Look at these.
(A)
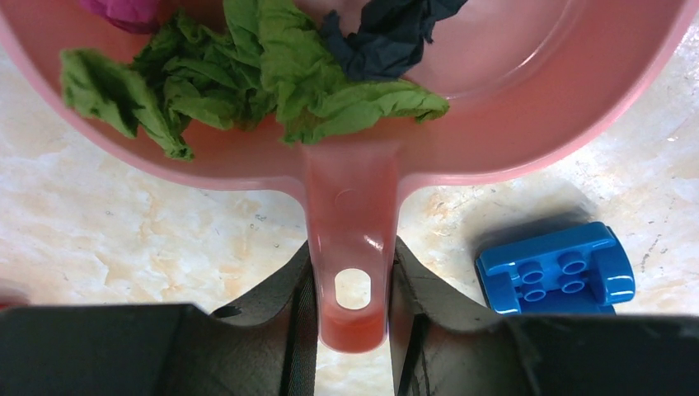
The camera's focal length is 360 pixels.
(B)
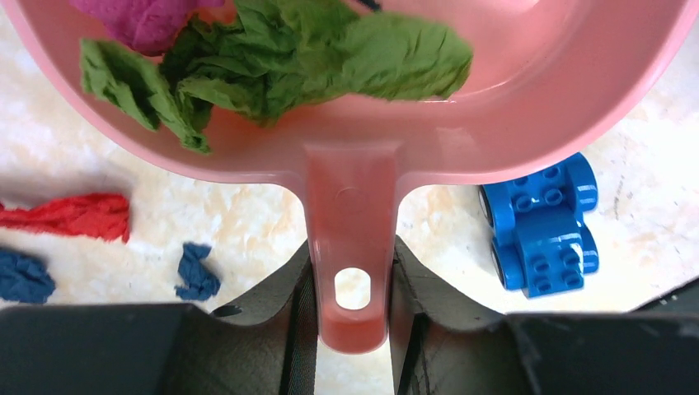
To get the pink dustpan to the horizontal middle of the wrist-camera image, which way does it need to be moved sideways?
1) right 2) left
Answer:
2
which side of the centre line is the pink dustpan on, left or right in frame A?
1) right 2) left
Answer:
1
